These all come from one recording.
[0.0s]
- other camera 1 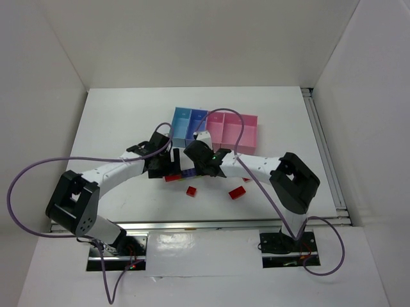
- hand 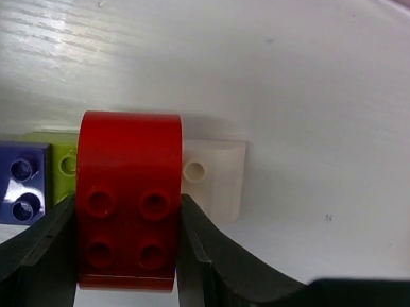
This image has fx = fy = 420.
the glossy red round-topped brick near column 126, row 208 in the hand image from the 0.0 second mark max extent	56mm
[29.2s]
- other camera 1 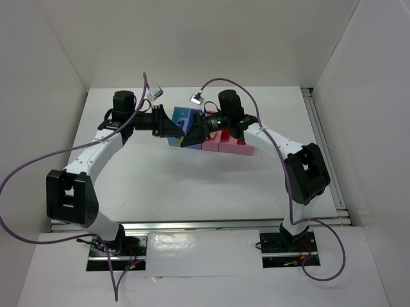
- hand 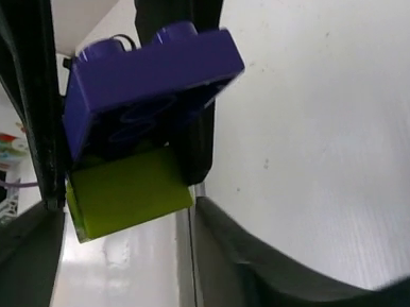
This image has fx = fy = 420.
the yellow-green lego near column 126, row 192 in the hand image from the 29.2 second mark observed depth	115mm
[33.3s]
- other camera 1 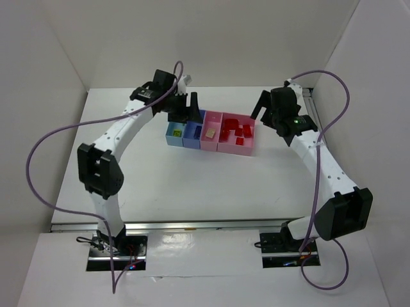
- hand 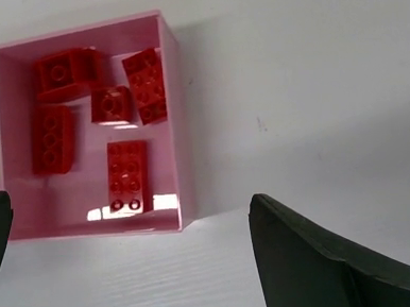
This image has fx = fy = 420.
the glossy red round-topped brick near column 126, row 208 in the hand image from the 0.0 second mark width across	32mm
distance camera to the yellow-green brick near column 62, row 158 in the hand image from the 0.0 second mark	155mm
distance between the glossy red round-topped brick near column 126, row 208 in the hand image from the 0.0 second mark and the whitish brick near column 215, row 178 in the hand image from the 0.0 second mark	64mm
